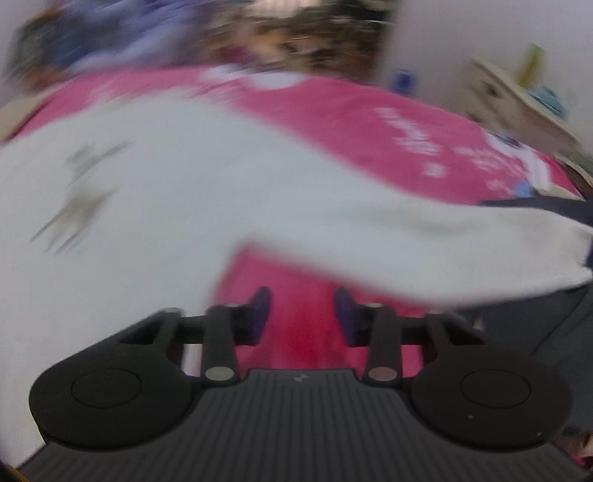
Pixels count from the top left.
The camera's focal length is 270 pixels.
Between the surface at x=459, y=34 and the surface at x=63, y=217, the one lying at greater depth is the surface at x=459, y=34.
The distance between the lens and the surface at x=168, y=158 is 29.5 centimetres.
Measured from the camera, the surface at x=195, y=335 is 8.1 centimetres away.
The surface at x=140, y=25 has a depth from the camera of 64.9 centimetres.
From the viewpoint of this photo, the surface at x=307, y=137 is 36.2 centimetres away.
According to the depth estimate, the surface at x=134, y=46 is 68.5 centimetres from the camera.
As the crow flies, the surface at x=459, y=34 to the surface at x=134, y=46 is 143.5 centimetres.
